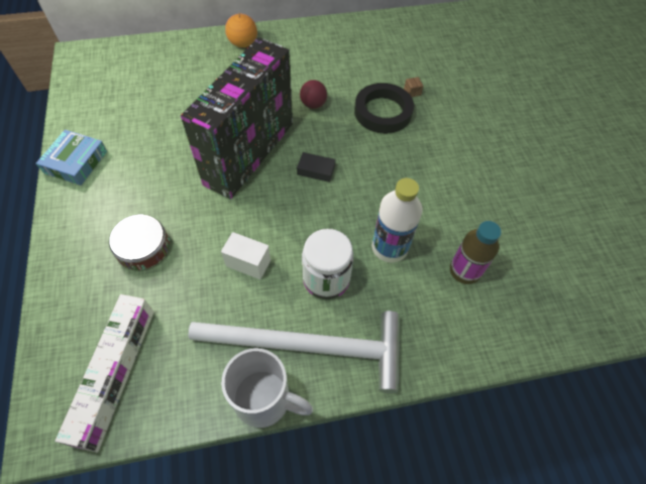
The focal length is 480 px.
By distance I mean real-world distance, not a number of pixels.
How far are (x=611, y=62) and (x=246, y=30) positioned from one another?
76.9 centimetres

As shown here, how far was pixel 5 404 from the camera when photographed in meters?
1.508

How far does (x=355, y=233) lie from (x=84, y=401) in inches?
17.77

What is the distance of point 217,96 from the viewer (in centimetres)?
70.1

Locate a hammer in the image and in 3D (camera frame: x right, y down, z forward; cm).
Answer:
(317, 344), at (-0.8, 14.2, 66.0)

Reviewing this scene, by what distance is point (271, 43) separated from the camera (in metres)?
0.764

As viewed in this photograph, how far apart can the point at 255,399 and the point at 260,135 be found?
424mm

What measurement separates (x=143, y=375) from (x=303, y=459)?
94.2cm

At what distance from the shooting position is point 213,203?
0.806 meters

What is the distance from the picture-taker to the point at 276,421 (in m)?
0.629

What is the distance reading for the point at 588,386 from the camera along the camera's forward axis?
158.0 cm

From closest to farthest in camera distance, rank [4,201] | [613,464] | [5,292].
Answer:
[613,464], [5,292], [4,201]

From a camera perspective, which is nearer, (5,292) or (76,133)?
(76,133)

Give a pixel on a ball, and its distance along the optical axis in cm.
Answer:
[313,94], 88.0 cm

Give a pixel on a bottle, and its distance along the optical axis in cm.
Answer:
[475, 253], 66.7 cm

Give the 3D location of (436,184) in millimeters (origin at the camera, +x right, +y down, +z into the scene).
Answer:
(199, -102, 838)

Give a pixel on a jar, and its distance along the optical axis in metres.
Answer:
(327, 263), 0.643 metres

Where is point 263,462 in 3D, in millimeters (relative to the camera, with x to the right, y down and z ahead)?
(-178, 666, 1442)

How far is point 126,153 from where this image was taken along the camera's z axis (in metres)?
0.856

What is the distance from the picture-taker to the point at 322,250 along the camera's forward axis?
0.653 meters

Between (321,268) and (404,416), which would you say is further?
(404,416)
